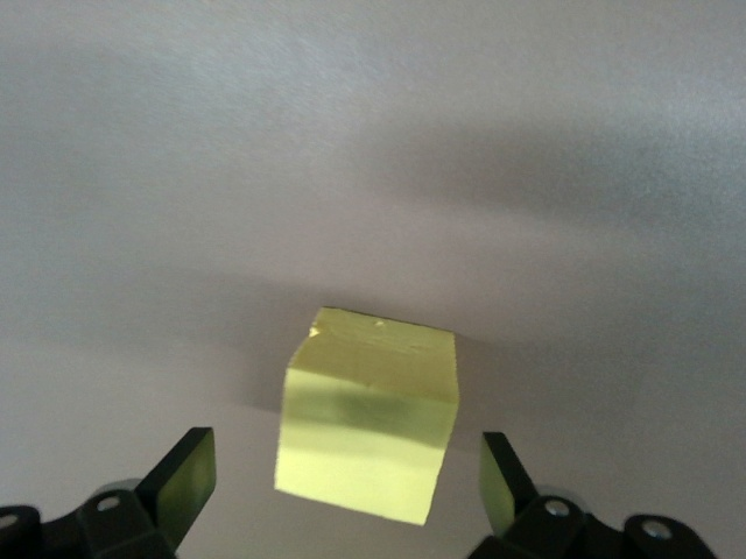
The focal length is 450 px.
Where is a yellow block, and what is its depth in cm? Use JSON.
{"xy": [371, 389], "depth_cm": 16.0}
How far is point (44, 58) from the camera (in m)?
0.192
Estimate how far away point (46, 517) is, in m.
0.290
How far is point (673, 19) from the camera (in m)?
0.161
